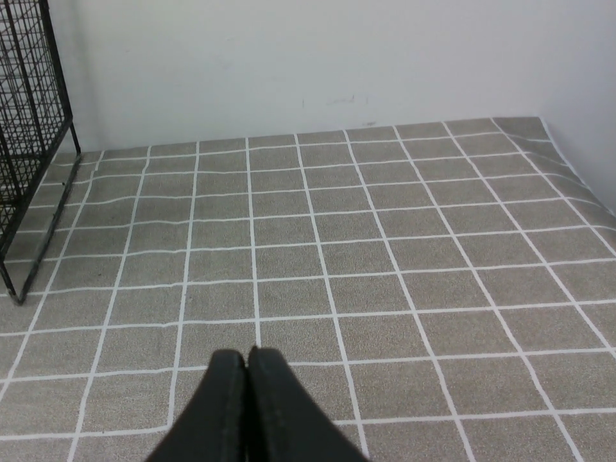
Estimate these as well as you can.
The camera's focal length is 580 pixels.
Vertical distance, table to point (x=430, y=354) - 0 centimeters
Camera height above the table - 25 centimeters
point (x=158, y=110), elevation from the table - 3 centimeters
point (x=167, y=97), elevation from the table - 5 centimeters
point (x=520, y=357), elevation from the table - 0 centimeters
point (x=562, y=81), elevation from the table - 4 centimeters
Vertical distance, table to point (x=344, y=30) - 10 centimeters
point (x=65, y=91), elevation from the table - 6 centimeters
